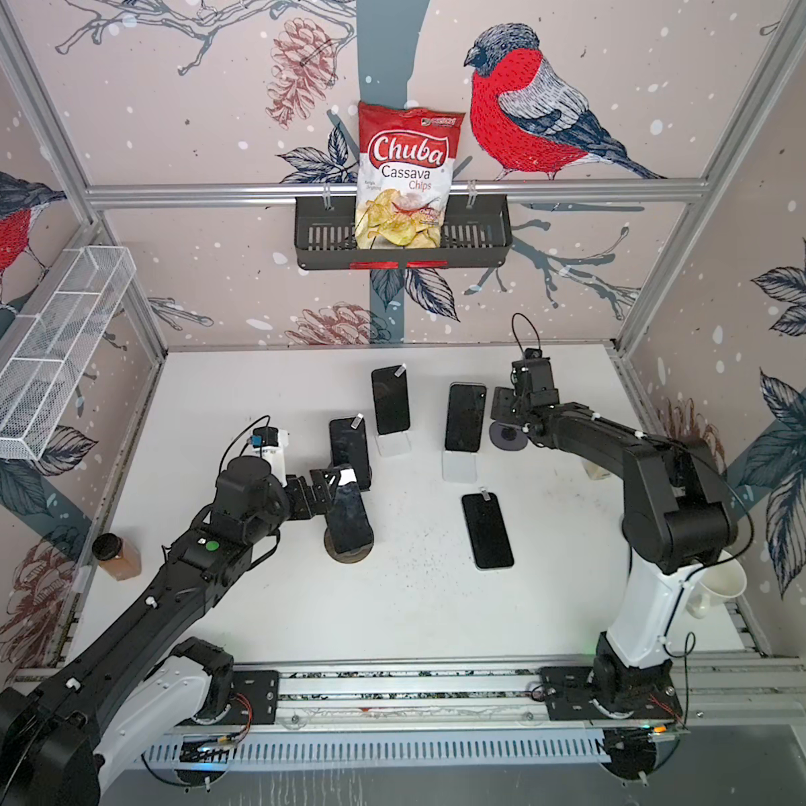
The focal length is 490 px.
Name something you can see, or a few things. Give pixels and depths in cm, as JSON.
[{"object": "clear acrylic phone stand", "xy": [458, 466], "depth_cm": 100.8}, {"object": "purple edged phone on stand", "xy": [350, 445], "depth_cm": 93.3}, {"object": "white wire mesh basket", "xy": [82, 303], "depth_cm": 89.0}, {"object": "wooden round phone stand", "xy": [349, 556], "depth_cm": 86.5}]
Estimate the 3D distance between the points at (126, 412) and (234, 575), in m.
0.71
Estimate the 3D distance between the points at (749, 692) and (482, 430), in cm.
57.4
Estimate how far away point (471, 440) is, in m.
0.98
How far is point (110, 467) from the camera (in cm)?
107.0
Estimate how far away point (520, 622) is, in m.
0.84
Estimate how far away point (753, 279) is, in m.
0.84
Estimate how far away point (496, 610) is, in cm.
83.3
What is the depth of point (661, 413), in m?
1.13
